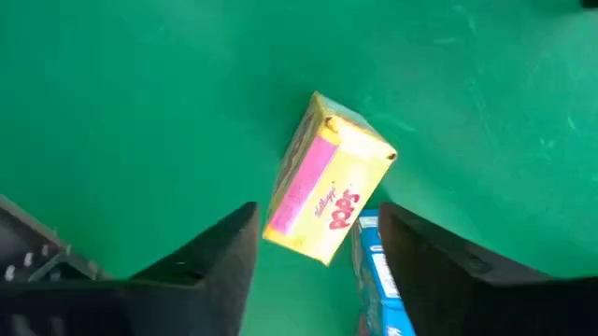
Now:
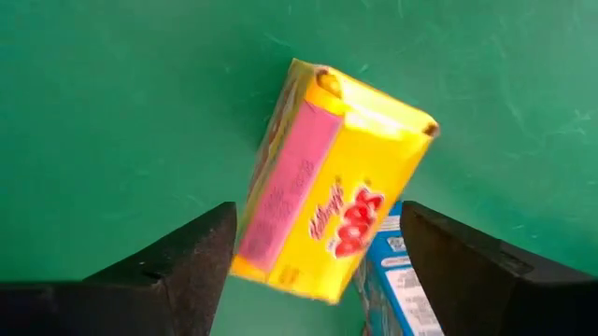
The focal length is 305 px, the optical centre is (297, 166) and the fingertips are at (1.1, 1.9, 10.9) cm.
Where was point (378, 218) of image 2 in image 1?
[357, 208]
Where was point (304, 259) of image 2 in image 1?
[309, 230]
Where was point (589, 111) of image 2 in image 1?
[552, 139]
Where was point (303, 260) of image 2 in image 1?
[309, 231]
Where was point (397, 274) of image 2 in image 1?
[380, 256]
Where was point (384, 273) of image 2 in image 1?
[371, 255]
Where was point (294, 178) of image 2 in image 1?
[307, 180]
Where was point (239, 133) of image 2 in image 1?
[271, 139]
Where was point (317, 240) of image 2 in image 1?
[318, 218]
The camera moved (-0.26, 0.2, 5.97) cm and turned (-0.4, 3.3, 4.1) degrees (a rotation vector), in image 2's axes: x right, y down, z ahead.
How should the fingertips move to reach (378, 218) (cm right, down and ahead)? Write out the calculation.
Match in image 1: (357, 208)
Lens distortion: small
Corrected for the turn = (357, 208) rotated by (0.4, -3.3, -4.1) degrees = (342, 202)
Disparity in x = 342 − 378 = -36 px
Pixels from centre = 342 − 297 = 45 px
Depth = (focal length × move right − pixels from centre × move ahead) / disparity = (305 × (-0.26) − 45 × 5.97) / (-36) = (-79.3 − 268.65) / (-36) = -347.95 / (-36) = 9.7 cm
Right of the camera = (x − centre x) × depth / focal length = (378 − 297) × 9.7 / 305 = 2.6 cm
Down from the camera = (y − centre y) × depth / focal length = (218 − 166) × 9.7 / 305 = 1.7 cm
From the fingertips = (right, down, depth) − fingertips = (2.6, 1.7, 9.7) − (1.1, 1.9, 10.9) = (1.5, -0.2, -1.2) cm
Would the fingertips close on that exact spot? yes
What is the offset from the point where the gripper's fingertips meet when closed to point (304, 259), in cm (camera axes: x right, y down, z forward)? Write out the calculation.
Match in image 1: (309, 230)
Lens distortion: small
Corrected for the turn = (309, 230) rotated by (0.4, -3.3, -4.1) degrees = (296, 227)
Disparity in y = 227 − 259 = -32 px
Pixels from centre = 227 − 166 = 61 px
Depth = (focal length × move down − pixels from centre × move ahead) / disparity = (305 × 0.2 − 61 × 5.97) / (-32) = (61 − 364.17) / (-32) = -303.17 / (-32) = 9.5 cm
Right of the camera = (x − centre x) × depth / focal length = (304 − 297) × 9.5 / 305 = 0.2 cm
Down from the camera = (y − centre y) × depth / focal length = (259 − 166) × 9.5 / 305 = 2.9 cm
From the fingertips = (right, down, depth) − fingertips = (0.2, 2.9, 9.5) − (1.1, 1.9, 10.9) = (-0.9, 1.0, -1.4) cm
Would the fingertips close on that exact spot? yes
